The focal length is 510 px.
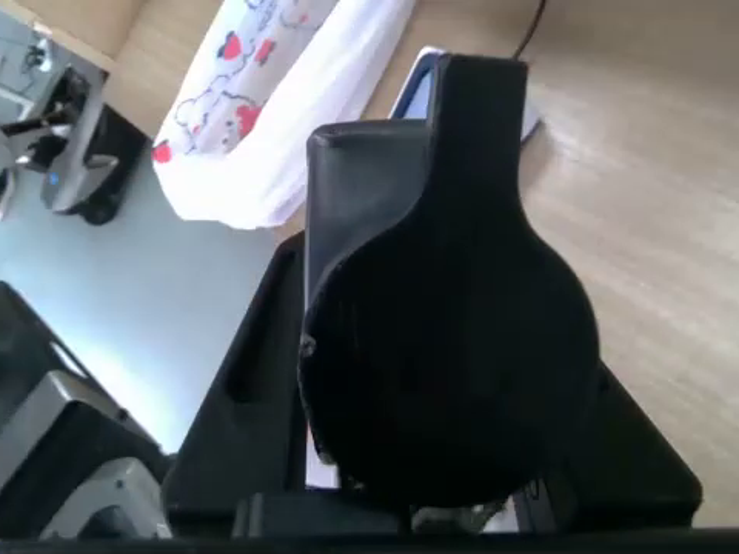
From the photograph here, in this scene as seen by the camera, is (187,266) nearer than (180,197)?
No

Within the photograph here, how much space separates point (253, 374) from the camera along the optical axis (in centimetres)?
8.6

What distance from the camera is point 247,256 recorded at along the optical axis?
1.51 metres

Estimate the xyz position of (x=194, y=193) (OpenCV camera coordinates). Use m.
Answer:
(-0.178, -0.086, 0.505)

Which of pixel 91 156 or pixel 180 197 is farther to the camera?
pixel 91 156

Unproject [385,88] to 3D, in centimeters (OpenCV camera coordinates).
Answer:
(1.6, -18.8, 50.1)

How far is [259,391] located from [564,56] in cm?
42.3

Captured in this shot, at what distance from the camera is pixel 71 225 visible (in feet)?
6.63

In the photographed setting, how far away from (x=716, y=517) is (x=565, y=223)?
0.685ft

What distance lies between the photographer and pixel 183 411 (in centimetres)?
148.8

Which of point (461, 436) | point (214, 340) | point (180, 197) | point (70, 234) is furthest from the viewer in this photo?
point (70, 234)

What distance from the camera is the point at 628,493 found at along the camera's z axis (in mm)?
73

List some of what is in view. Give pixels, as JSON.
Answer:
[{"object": "box", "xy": [417, 97]}]

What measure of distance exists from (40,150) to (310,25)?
1608mm

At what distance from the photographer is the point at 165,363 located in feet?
5.15

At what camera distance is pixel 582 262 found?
375 mm

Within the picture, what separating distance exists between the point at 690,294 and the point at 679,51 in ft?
0.58

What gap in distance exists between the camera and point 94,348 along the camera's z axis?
175.5 centimetres
